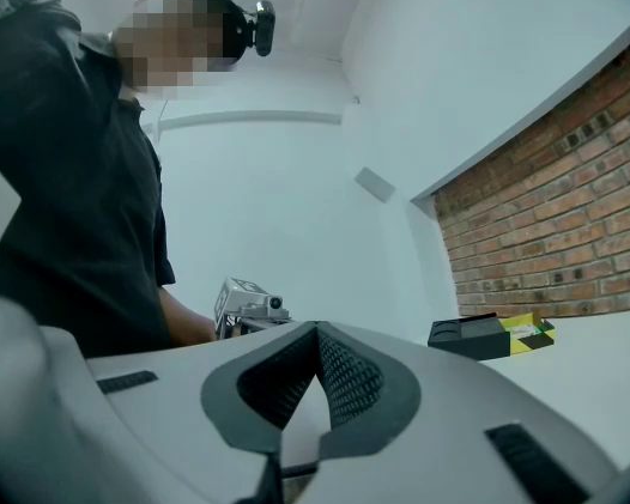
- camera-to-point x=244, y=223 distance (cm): 86.2
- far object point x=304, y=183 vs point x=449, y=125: point x=304, y=183
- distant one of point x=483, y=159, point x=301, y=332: point x=483, y=159
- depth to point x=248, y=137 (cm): 96.0
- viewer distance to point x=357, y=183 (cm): 102.9
